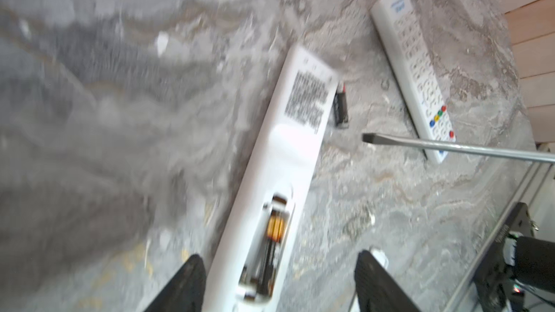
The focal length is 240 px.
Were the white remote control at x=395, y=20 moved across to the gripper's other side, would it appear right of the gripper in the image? no
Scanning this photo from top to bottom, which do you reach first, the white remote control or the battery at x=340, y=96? the white remote control
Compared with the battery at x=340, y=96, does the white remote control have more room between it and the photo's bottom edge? yes
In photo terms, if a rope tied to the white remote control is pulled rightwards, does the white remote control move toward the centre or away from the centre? away from the centre
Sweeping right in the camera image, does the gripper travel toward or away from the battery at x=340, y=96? toward
